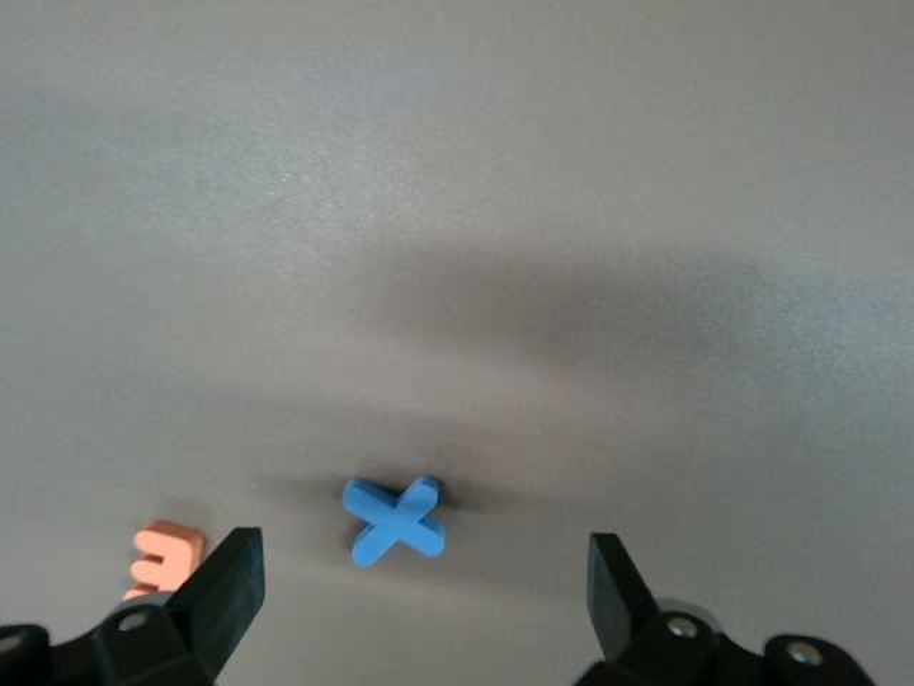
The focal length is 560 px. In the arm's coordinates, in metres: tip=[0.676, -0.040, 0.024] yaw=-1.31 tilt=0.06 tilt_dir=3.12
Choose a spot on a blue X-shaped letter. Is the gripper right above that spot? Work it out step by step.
Blue X-shaped letter: pixel (396, 519)
Where the gripper would land: (432, 524)
Error right in the picture ≈ -0.012 m
Error up in the picture ≈ 0.002 m
Picture right, in the arm's axes = (cos(yaw), sin(yaw)) = (cos(-1.31), sin(-1.31)) = (0.258, -0.966)
Picture up, in the arm's axes = (-sin(yaw), cos(yaw)) = (0.966, 0.258)
Move = error right * picture right + error up * picture up = -0.012 * (0.258, -0.966) + 0.002 * (0.966, 0.258) = (-0.001, 0.012) m
Goal = tip + move = (0.676, -0.040) + (-0.001, 0.012) = (0.675, -0.028) m
Distance to move = sqrt((-0.001)^2 + 0.012^2) = 0.012 m
Lined up (within 0.02 m)? 0.012 < 0.02, so yes
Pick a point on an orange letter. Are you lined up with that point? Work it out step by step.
Orange letter: pixel (162, 555)
Where the gripper would land: (432, 524)
Error right in the picture ≈ -0.094 m
Error up in the picture ≈ -0.010 m
Picture right, in the arm's axes = (cos(yaw), sin(yaw)) = (cos(-1.31), sin(-1.31)) = (0.258, -0.966)
Picture up, in the arm's axes = (-sin(yaw), cos(yaw)) = (0.966, 0.258)
Move = error right * picture right + error up * picture up = -0.094 * (0.258, -0.966) + (-0.010) * (0.966, 0.258) = (-0.034, 0.088) m
Goal = tip + move = (0.676, -0.040) + (-0.034, 0.088) = (0.642, 0.048) m
Distance to move = sqrt((-0.034)^2 + 0.088^2) = 0.094 m
Lined up (within 0.02 m)? 0.094 >= 0.02, so no
